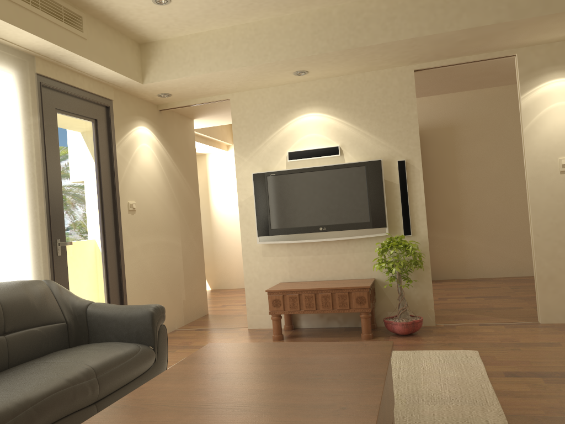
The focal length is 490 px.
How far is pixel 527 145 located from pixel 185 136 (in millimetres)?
3952

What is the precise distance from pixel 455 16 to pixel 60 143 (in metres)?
3.46

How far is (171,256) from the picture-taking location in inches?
224

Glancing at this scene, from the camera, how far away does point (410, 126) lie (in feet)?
16.0

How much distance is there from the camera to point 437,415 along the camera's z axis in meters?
2.72

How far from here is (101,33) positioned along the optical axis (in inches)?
166

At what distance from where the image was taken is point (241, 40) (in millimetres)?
4541

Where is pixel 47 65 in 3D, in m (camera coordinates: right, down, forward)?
(-1.90, -1.18, 3.96)

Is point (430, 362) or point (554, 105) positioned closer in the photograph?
point (430, 362)

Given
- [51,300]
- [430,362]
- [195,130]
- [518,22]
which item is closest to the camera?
[51,300]

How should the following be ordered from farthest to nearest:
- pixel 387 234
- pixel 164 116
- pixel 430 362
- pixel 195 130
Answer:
1. pixel 195 130
2. pixel 164 116
3. pixel 387 234
4. pixel 430 362

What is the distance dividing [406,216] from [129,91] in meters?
3.09

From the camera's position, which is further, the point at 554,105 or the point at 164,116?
the point at 164,116

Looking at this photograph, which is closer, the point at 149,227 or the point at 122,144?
the point at 122,144

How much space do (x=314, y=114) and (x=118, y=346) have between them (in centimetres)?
312

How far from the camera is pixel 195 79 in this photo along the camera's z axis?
479cm

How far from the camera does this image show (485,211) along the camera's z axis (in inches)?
304

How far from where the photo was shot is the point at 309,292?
4.64 m

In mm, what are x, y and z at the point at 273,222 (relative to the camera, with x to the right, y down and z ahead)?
(-96, 114, 5162)

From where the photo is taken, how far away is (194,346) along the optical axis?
15.6ft

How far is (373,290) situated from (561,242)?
70.3 inches

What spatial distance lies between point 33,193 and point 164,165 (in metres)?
2.10

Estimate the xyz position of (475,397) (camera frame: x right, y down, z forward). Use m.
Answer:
(1.16, 1.11, 2.94)
